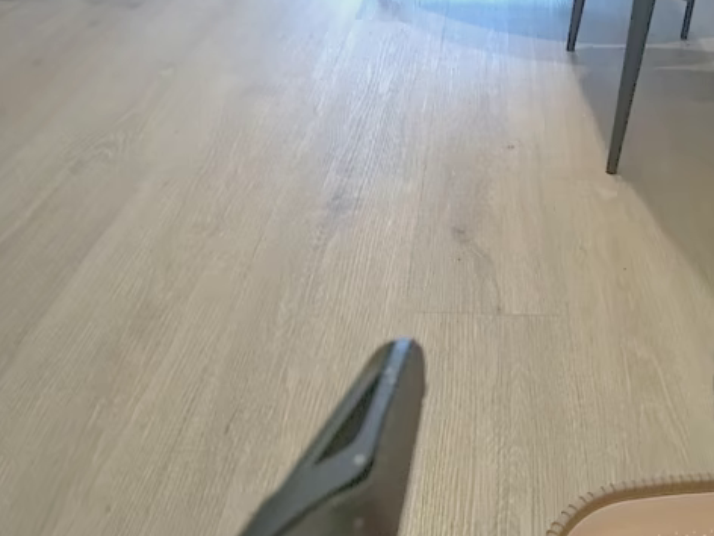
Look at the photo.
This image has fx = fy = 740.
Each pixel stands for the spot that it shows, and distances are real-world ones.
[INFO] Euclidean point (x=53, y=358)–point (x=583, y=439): 20.9 inches.
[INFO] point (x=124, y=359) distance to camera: 33.0 inches.
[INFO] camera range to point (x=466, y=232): 37.7 inches.
